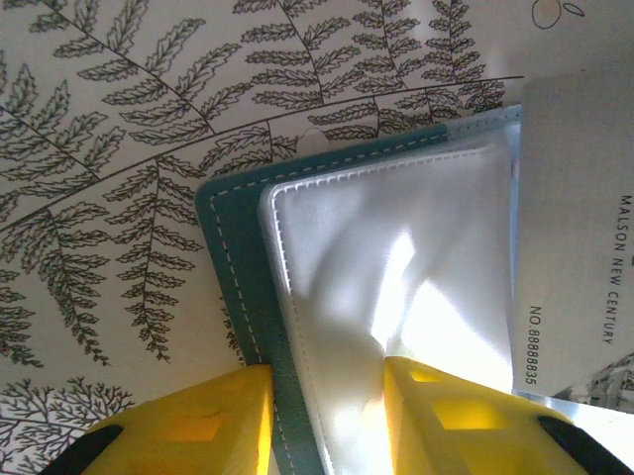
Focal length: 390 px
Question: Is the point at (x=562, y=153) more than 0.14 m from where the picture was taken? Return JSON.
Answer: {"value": false}

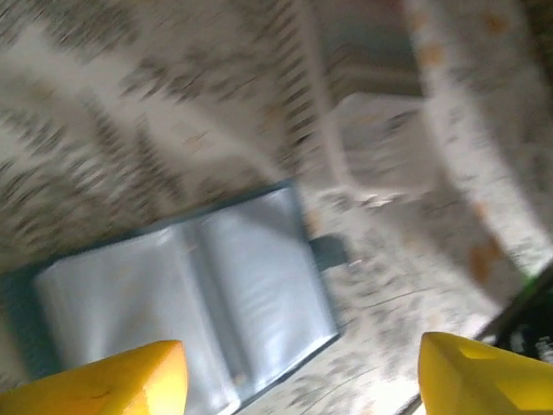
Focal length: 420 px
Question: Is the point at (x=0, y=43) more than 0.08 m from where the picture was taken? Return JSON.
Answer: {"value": true}

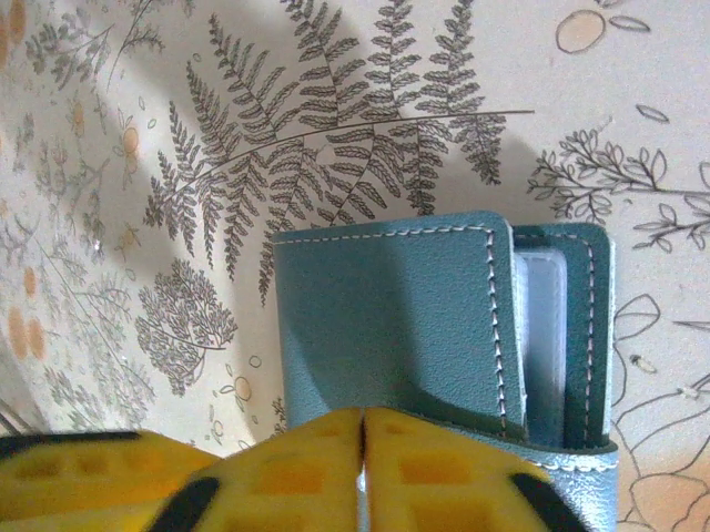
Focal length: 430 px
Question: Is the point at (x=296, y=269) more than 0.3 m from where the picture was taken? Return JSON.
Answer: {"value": false}

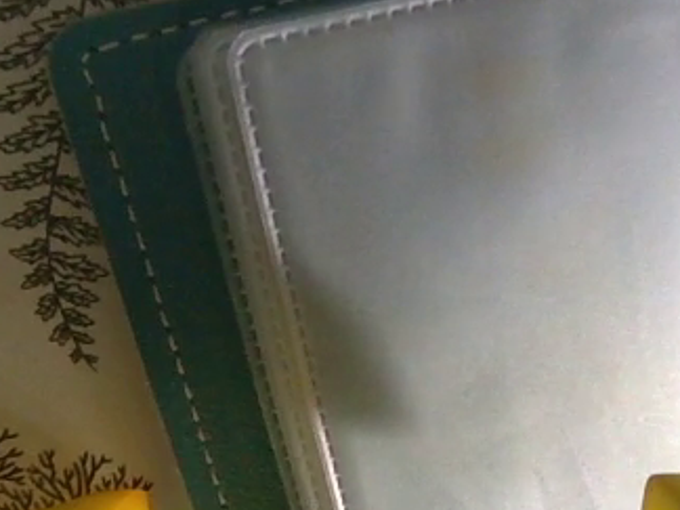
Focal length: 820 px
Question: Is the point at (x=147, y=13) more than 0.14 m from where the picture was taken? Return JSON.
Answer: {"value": false}

